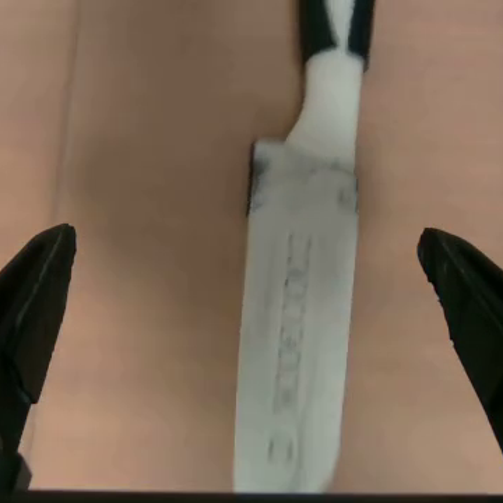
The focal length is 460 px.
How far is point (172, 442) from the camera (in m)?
0.193
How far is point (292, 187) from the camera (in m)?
0.194
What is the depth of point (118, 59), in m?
0.224
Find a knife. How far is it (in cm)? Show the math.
Position in the image: (301, 208)
Edge pixels: (247, 241), (356, 249)
Apparent size = √((356 − 247)² + (249 − 241)²) = 109 px
Actual size ≈ 4.7 cm
Depth = focal length × actual size / apparent size = 460 × 4.7 / 109 = 19.8 cm
